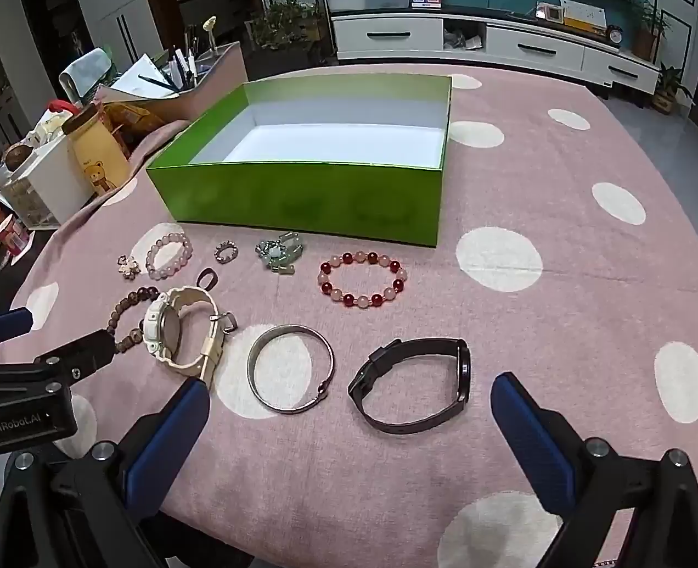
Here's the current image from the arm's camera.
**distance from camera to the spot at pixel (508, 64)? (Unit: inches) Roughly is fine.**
about 57 inches

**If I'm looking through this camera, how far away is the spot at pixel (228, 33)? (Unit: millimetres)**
about 2745 millimetres

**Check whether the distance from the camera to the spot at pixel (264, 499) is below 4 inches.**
no

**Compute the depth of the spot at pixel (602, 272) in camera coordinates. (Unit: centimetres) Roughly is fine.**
about 23 centimetres

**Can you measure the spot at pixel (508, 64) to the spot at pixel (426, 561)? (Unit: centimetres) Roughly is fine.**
about 209 centimetres

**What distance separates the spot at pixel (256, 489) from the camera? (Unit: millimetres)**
about 172 millimetres

